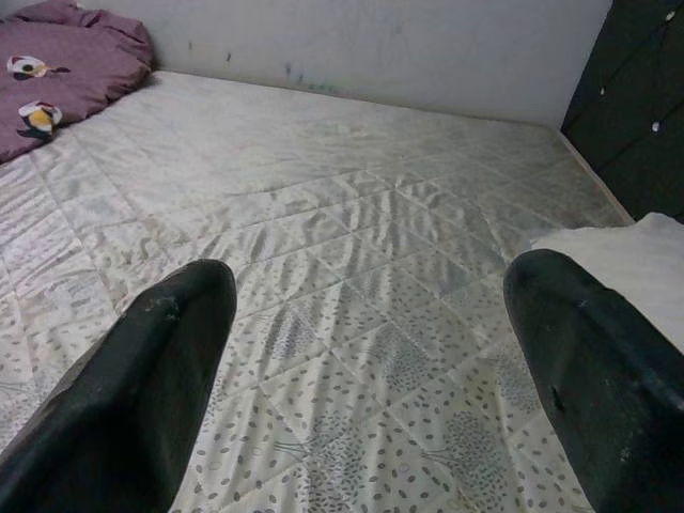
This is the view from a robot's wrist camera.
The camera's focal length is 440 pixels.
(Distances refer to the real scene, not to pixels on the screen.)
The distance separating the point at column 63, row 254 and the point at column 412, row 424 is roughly 21 inches.
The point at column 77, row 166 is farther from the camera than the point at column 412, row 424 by 14 inches.
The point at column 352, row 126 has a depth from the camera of 44 inches.
